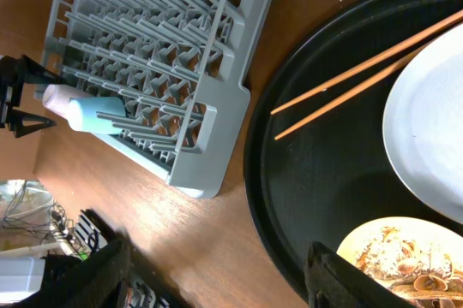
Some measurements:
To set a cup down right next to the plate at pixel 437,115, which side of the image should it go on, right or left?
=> right
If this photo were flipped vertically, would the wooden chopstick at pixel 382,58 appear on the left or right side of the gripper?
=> right
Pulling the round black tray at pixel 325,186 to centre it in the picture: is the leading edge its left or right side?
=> left
